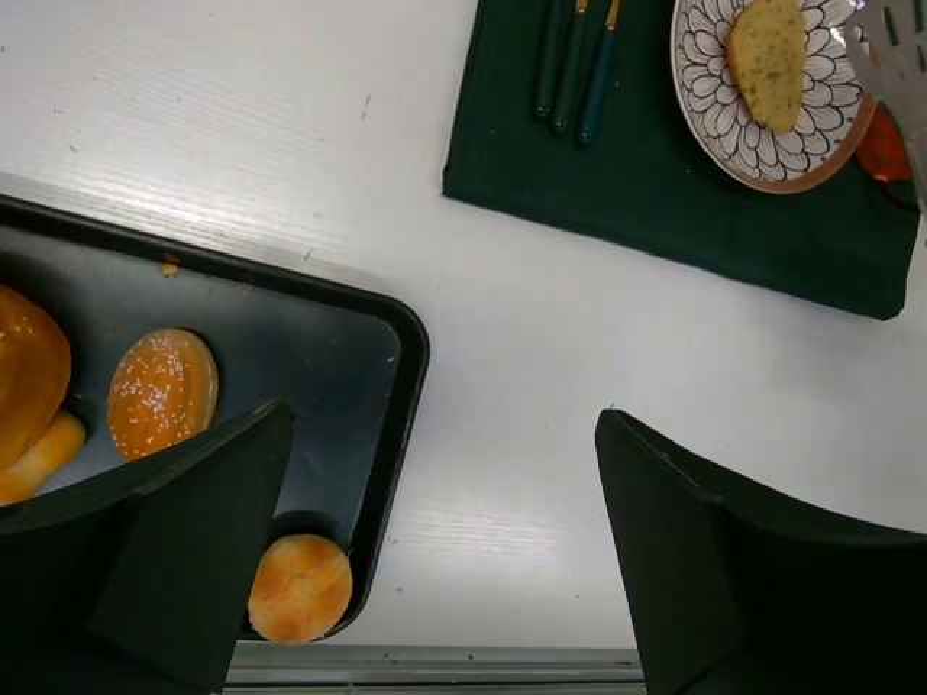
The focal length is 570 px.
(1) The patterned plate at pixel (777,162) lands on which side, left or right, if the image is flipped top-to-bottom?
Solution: right
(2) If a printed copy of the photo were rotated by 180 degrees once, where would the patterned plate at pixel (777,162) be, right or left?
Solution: left
